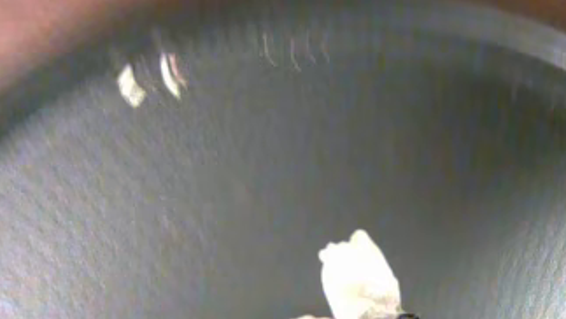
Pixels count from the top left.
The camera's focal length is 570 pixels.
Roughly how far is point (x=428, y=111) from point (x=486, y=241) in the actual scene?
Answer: about 2.1 inches
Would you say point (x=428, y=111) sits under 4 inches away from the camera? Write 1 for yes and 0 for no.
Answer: 0
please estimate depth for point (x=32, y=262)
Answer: about 8.4 inches
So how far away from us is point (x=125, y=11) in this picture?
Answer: about 7.2 inches
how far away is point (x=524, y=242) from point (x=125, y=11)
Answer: about 6.0 inches
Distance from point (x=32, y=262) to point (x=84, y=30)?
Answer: about 3.2 inches
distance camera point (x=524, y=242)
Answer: about 7.5 inches
